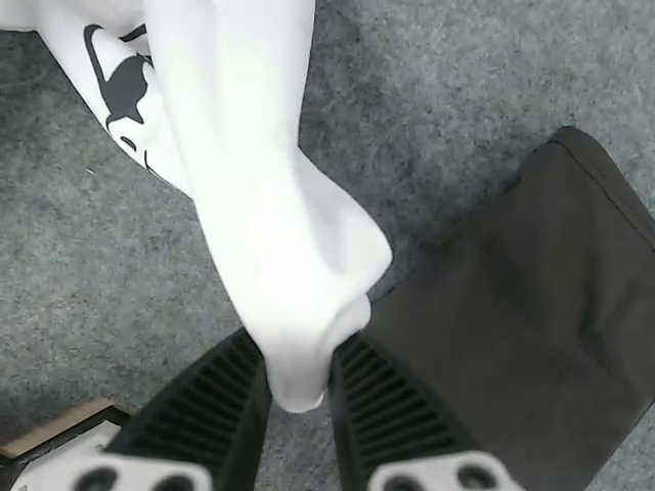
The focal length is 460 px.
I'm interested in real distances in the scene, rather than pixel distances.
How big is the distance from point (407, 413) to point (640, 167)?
293 mm

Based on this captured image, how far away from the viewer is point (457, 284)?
0.261 metres

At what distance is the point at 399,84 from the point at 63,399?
25.8 cm

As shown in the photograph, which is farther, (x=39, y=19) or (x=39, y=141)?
(x=39, y=141)

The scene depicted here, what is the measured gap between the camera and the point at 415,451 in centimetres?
8.2

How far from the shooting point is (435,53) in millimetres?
268

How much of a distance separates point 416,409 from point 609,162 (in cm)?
23.6

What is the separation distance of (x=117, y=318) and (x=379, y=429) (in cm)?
21.1

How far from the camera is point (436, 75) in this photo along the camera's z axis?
270mm

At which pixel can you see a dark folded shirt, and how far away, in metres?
(512,327), 0.266 metres

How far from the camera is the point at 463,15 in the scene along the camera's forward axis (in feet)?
0.881

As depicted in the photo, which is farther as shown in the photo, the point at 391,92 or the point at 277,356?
the point at 391,92

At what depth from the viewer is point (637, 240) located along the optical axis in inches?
10.46

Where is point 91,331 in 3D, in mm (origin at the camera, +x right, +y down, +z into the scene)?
(-134, 47, 253)

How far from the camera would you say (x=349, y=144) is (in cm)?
26.6

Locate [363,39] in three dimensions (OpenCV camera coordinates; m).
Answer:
(0.015, -0.116, 0.259)

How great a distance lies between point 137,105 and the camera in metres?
0.185

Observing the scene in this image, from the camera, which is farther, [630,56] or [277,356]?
[630,56]
